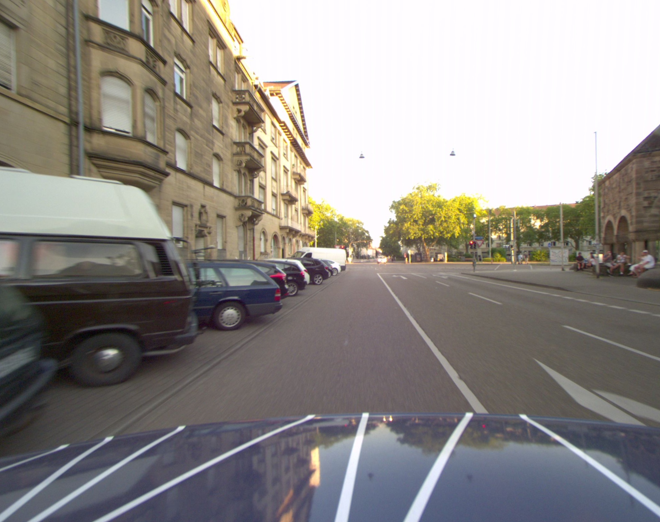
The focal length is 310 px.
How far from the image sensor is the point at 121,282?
398cm

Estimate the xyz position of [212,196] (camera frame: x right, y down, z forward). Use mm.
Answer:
(-6669, -3718, 18742)

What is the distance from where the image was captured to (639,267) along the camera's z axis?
46.0 feet

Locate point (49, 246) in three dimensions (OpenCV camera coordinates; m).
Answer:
(-3.08, -0.16, 3.82)

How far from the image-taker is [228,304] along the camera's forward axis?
663cm

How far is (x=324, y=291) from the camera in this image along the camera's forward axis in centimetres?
1597

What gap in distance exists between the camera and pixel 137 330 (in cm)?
395

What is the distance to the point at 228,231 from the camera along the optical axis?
20700 mm

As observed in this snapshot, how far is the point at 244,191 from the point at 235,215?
3092 millimetres

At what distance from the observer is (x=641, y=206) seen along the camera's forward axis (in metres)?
14.7

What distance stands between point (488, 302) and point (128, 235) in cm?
977

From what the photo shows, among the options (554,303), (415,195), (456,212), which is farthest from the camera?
(415,195)

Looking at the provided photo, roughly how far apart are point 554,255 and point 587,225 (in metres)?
34.1

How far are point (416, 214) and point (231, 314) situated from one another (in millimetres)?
67556

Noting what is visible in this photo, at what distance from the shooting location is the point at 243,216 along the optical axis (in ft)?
71.2

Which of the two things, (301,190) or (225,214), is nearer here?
(225,214)

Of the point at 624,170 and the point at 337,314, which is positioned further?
the point at 624,170

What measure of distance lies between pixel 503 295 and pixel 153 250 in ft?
38.1

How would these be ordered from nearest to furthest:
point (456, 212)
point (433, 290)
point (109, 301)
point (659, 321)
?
point (109, 301)
point (659, 321)
point (433, 290)
point (456, 212)

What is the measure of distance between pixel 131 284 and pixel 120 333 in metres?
0.58

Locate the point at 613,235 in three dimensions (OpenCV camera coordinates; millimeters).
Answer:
(20321, -1809, 19590)

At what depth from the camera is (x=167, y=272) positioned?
4.16m

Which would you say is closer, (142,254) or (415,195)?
(142,254)
